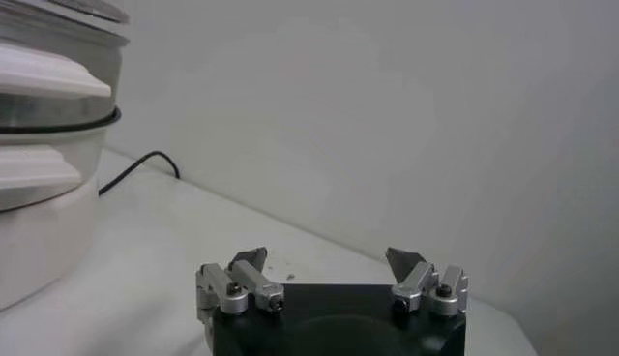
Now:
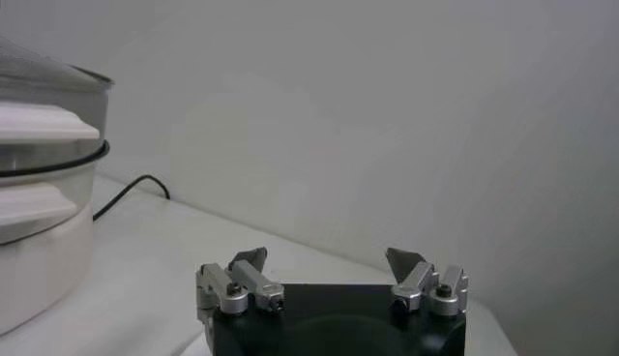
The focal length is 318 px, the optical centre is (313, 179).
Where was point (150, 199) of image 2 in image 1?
[159, 177]
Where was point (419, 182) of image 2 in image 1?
[448, 177]
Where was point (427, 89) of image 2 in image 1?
[467, 77]
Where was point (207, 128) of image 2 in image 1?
[223, 105]
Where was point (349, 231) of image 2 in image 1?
[368, 225]
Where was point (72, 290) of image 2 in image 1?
[72, 269]
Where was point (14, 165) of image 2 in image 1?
[12, 122]
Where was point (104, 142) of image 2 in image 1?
[115, 109]
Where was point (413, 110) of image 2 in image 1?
[449, 99]
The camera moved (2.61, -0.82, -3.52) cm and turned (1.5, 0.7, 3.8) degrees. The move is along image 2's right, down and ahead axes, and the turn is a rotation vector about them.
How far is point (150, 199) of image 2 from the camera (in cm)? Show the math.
Match in image 1: (159, 177)
Lens distortion: small
With the camera's turn undone = (159, 177) rotated by (-1.5, -0.7, -3.8) degrees = (155, 196)
Disparity in x = 155 - 150 = 5 px, too small to triangulate
Estimated depth ≈ 60.8 cm
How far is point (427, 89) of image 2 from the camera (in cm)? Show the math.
Match in image 1: (467, 77)
Lens distortion: small
With the camera's turn undone = (467, 77) rotated by (-1.5, -0.7, -3.8) degrees = (454, 77)
Disparity in x = 454 - 427 = 27 px
Pixels from centre = 454 - 313 = 141 px
Depth = (focal length × move right - pixels from centre × move ahead) / disparity = (318 × 2.61 - 141 × (-3.52)) / 27 = (829.98 - (-496.32)) / 27 = 1326.3 / 27 = 49.1 cm
